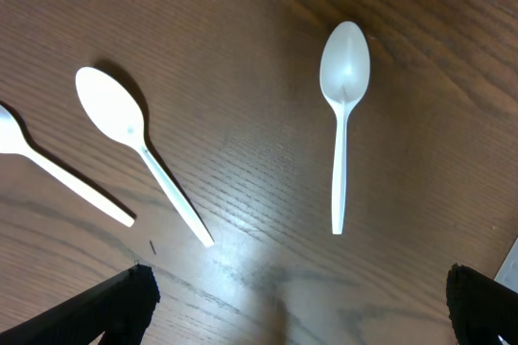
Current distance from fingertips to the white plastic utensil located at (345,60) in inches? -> Right now, the white plastic utensil located at (345,60) is 7.3 in from the gripper tips.
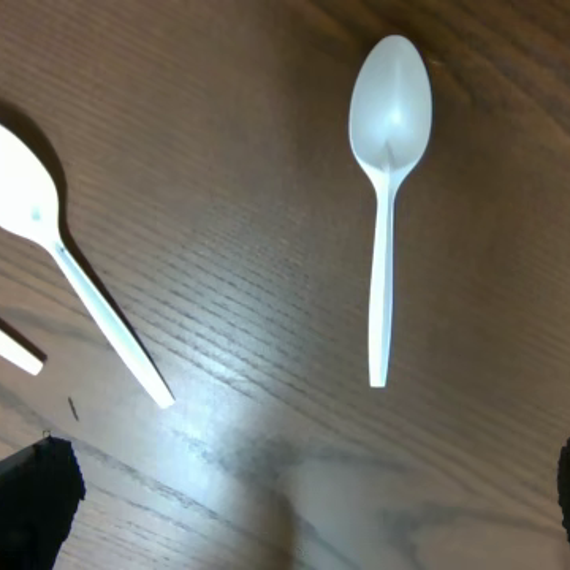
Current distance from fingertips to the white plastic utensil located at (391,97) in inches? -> Right now, the white plastic utensil located at (391,97) is 7.3 in from the gripper tips.
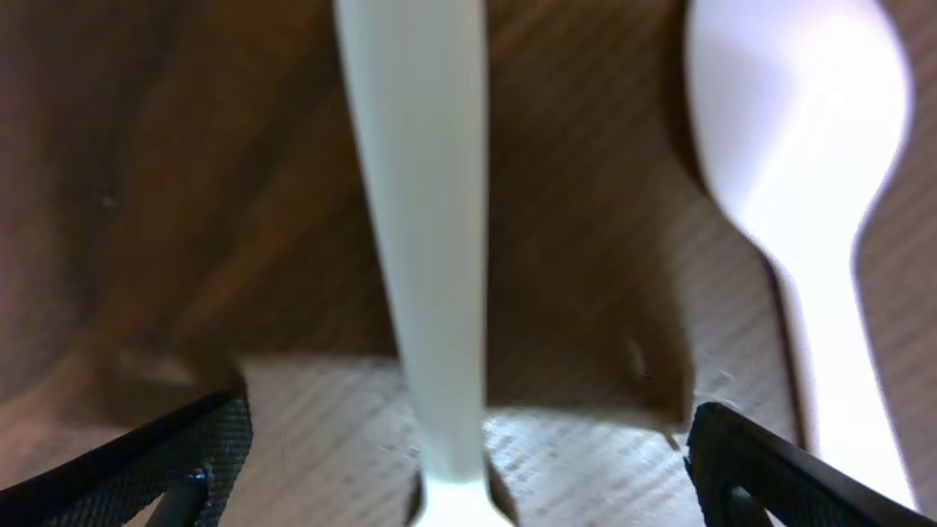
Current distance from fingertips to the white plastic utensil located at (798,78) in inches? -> Right now, the white plastic utensil located at (798,78) is 3.4 in from the gripper tips.
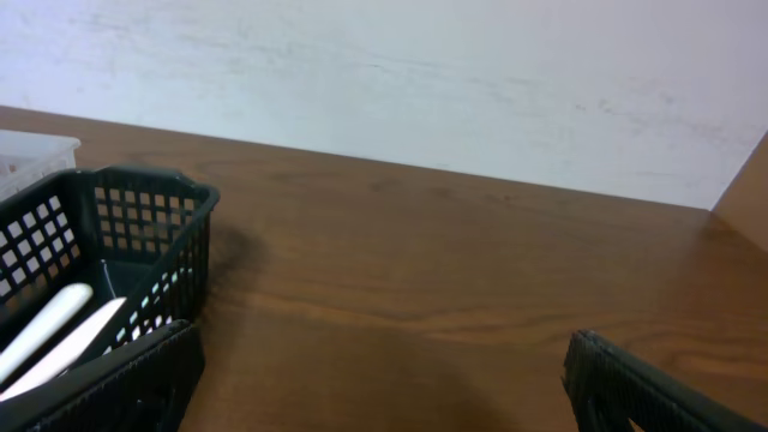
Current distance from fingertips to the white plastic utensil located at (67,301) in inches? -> Right now, the white plastic utensil located at (67,301) is 12.2 in from the gripper tips.
